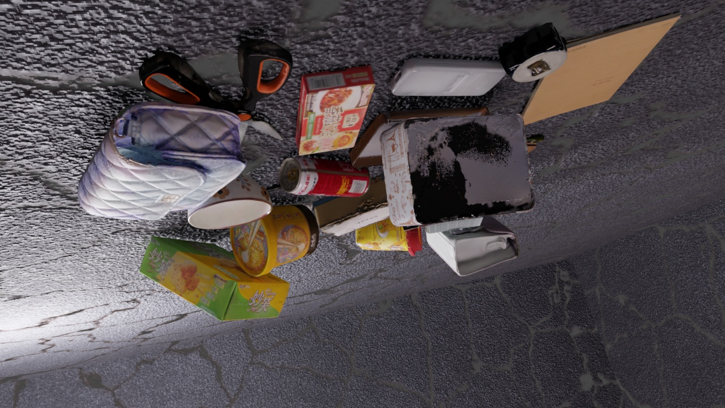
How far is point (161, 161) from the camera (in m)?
0.519
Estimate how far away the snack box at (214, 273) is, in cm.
91.2
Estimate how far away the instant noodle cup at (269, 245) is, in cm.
88.4
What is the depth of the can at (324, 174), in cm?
75.5
